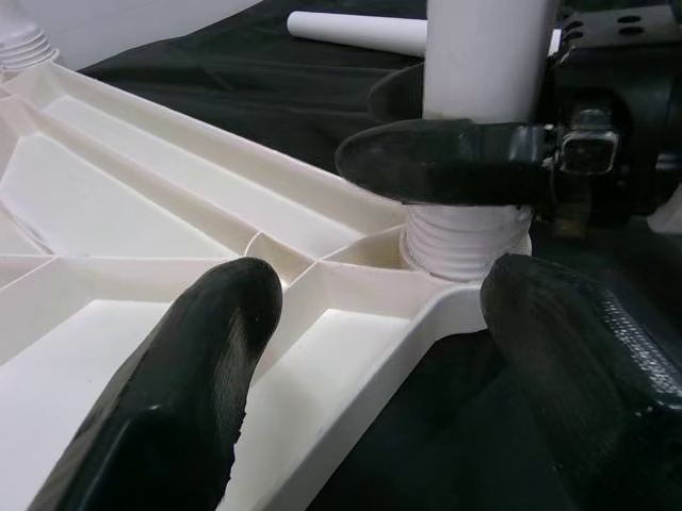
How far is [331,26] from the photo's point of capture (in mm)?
432

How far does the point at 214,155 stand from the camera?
0.29 meters

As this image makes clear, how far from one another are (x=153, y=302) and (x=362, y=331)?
10.8 cm

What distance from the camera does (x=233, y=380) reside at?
75 millimetres

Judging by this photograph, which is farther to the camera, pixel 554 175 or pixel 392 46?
pixel 392 46

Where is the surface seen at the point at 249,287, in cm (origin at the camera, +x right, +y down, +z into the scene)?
(-2.0, 0.7, 8.7)

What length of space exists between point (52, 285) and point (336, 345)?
0.465 ft

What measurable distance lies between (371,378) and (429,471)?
4.0cm

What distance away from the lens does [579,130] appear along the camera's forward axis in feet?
0.38

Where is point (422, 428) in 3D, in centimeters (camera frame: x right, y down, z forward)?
(2.9, 6.8, 16.9)

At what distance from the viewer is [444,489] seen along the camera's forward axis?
0.15 m

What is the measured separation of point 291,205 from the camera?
25.6cm

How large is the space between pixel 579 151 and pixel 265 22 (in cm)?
49.2

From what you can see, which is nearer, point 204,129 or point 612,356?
point 612,356

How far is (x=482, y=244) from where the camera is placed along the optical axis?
173 mm

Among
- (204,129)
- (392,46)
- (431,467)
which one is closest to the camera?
(431,467)

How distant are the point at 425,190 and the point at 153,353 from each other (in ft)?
0.34

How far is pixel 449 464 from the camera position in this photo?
16.1cm

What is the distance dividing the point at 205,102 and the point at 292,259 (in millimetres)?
229

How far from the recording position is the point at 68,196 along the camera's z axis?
0.30 m

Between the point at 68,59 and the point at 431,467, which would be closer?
the point at 431,467

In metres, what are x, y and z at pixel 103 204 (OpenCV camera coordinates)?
(-0.166, -0.034, 0.292)

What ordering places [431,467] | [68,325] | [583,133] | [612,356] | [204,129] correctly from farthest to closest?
[204,129] → [68,325] → [431,467] → [583,133] → [612,356]
